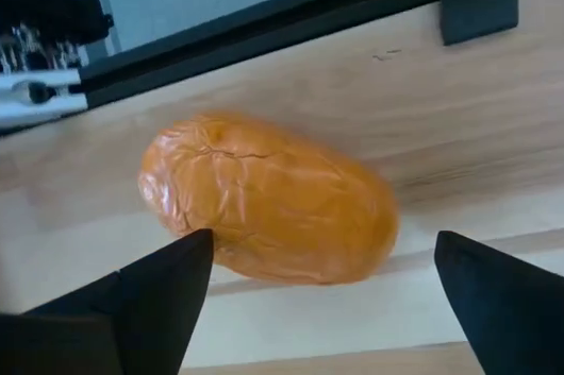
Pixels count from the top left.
<question>Sideways and up-down adjustment to point the claw at the yellow-orange fruit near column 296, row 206?</question>
<answer>For the TCP to aim directly at the yellow-orange fruit, the required in-plane correction is 1.0 cm to the left and 0.8 cm up.</answer>
